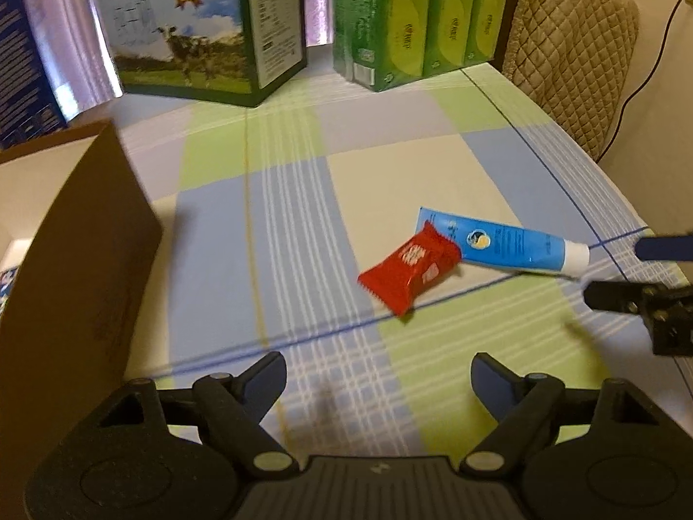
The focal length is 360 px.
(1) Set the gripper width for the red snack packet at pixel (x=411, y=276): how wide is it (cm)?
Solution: 3.9 centimetres.
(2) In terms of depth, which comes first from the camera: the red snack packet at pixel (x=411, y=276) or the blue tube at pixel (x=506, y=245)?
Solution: The red snack packet.
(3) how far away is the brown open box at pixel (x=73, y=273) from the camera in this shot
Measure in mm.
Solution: 153 millimetres.
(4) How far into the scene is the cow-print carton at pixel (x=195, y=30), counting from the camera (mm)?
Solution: 299 millimetres.
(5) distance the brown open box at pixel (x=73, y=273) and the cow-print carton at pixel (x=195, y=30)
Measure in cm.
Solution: 30.6 centimetres.
